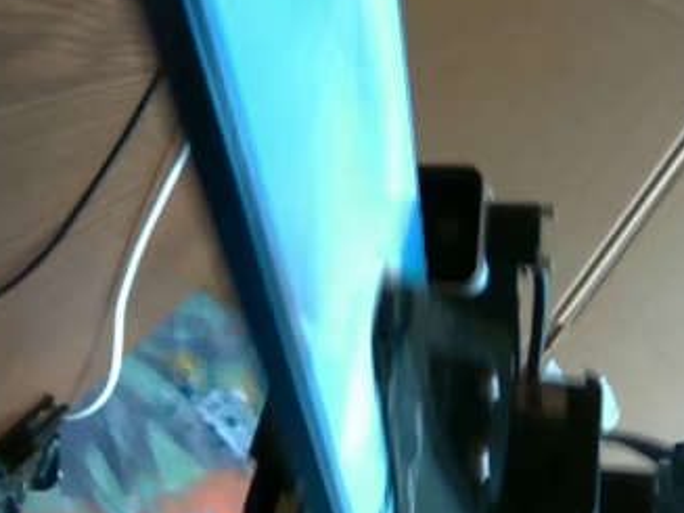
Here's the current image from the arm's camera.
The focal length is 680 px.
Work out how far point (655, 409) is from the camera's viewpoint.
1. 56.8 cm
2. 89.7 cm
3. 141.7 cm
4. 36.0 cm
2.
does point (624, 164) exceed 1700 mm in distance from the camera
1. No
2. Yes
1.
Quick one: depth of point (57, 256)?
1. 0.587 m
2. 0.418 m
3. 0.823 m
2.
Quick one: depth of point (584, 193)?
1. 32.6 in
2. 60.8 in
1.
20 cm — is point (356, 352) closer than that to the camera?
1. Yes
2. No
1.
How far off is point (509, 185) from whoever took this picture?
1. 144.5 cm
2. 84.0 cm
2.
